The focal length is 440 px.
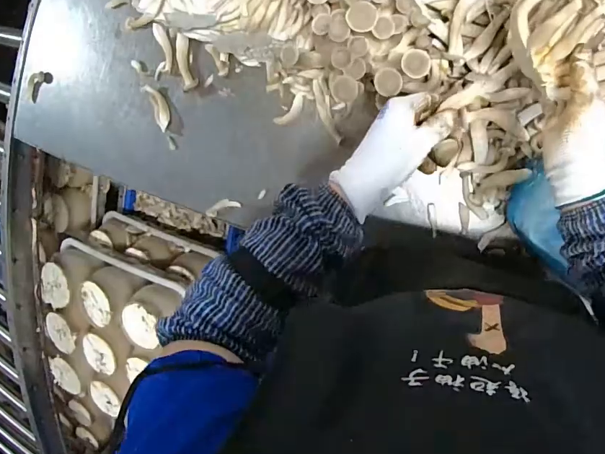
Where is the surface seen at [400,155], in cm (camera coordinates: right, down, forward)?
(9.6, -7.0, 42.5)

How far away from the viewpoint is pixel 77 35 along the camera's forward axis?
0.717 m

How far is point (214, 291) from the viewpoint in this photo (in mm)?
412

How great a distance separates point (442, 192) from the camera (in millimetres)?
608

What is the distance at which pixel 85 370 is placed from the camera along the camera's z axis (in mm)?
1024

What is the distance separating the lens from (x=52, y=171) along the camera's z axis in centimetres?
115.0

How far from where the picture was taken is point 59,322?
1014mm

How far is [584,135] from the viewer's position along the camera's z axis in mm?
327

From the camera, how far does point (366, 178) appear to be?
0.430 meters

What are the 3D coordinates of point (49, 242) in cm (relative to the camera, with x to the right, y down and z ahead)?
(-84.2, 7.8, 127.4)

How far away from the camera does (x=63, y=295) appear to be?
988 millimetres

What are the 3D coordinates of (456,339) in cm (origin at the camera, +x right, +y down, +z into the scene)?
(11.3, 8.8, 31.6)

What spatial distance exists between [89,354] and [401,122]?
3.213 ft
